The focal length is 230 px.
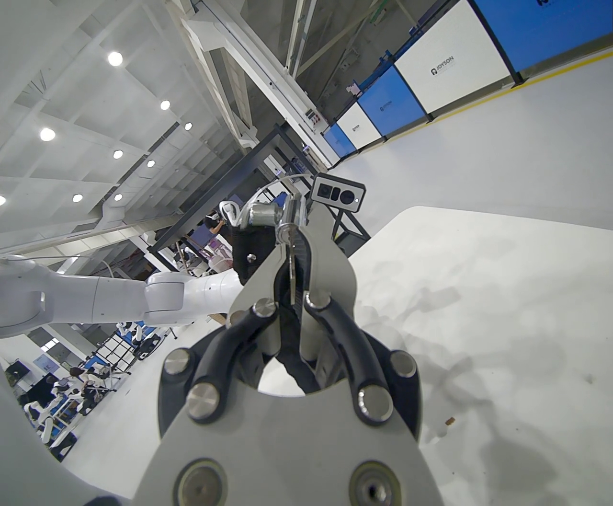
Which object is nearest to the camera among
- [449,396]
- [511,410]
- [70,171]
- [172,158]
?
[511,410]

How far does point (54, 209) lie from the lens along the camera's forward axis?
4.341m

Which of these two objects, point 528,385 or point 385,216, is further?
point 385,216

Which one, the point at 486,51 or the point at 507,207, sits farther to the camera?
the point at 486,51

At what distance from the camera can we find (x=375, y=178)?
3.542m

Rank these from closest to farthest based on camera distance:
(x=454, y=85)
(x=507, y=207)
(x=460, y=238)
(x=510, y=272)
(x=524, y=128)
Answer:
(x=510, y=272), (x=460, y=238), (x=507, y=207), (x=524, y=128), (x=454, y=85)

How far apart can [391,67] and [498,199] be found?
3.343m

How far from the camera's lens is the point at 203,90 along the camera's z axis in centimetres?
524.3

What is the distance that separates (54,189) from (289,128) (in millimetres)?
5334

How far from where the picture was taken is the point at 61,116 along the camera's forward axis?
10.371 ft

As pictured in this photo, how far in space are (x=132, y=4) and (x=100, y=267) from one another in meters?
6.141

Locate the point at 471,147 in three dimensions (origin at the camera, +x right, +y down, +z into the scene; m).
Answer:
(1.737, -0.950, 2.130)

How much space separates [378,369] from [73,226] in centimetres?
736.8

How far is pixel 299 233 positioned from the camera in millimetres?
122

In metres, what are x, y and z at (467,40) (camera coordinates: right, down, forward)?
(2.100, -2.474, 2.479)

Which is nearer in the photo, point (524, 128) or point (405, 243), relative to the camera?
point (405, 243)

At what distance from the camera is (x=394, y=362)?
0.233ft

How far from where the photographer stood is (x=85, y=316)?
40.4 cm

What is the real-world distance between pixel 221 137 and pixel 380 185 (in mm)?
5652

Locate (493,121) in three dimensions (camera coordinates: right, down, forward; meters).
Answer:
(2.060, -1.268, 2.185)

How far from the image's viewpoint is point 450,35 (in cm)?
258.6

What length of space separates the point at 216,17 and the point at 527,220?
5.263m

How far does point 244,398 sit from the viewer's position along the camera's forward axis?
5.9 cm
